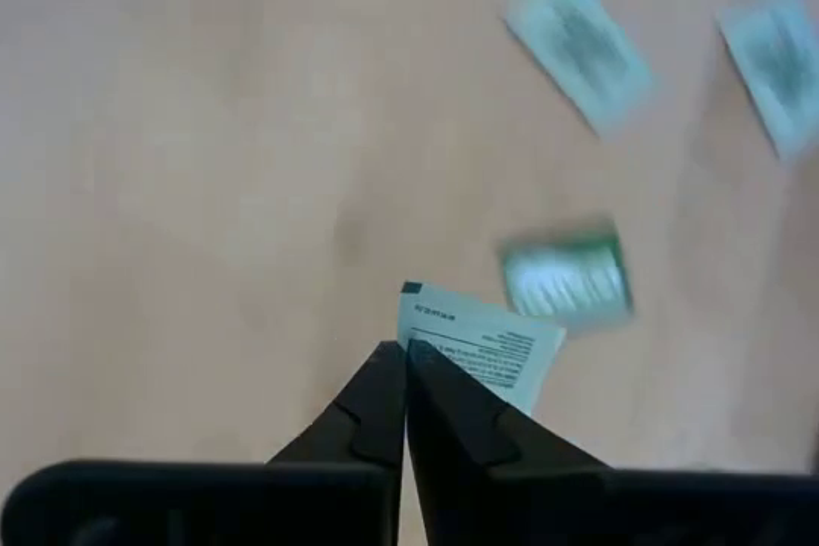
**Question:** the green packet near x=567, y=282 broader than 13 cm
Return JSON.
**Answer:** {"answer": false}

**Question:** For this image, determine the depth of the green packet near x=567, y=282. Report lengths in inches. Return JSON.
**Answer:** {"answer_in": 8.3}

